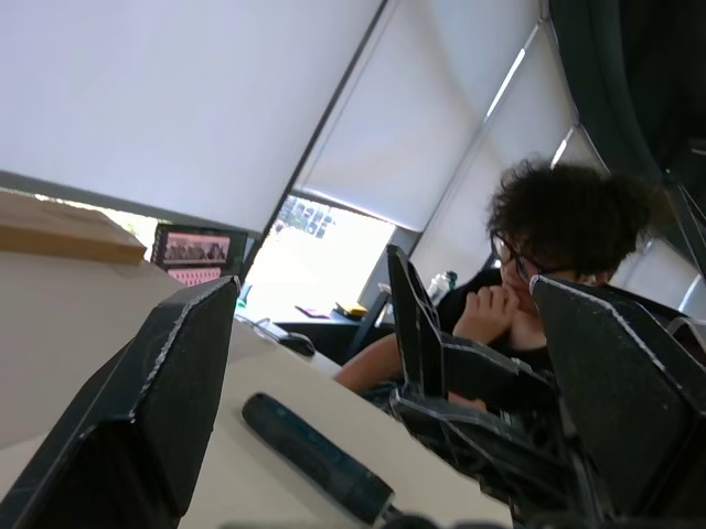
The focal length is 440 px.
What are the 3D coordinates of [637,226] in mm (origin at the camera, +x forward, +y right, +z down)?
(649, 430, -52)

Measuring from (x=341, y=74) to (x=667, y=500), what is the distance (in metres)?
1.26

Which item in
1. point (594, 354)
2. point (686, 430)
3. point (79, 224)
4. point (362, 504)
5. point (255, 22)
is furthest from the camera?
point (255, 22)

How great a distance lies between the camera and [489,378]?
184 millimetres

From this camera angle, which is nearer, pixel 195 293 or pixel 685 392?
pixel 685 392

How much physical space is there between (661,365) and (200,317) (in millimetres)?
75

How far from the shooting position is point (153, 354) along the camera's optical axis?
0.07m

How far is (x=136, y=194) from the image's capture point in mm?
837

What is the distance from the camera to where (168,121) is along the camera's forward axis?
831 millimetres

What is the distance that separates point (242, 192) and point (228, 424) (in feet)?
2.37

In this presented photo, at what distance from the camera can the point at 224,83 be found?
0.90m

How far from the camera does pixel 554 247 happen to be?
67.1 cm

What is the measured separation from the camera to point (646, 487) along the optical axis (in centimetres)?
6.8

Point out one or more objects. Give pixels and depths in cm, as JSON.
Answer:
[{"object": "person", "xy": [552, 254], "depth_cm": 67.4}]

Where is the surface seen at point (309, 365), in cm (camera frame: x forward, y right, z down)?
(72.2, -7.1, 17.3)

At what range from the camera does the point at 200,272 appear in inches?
33.35

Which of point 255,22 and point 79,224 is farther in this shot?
point 255,22

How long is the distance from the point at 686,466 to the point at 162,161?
926mm
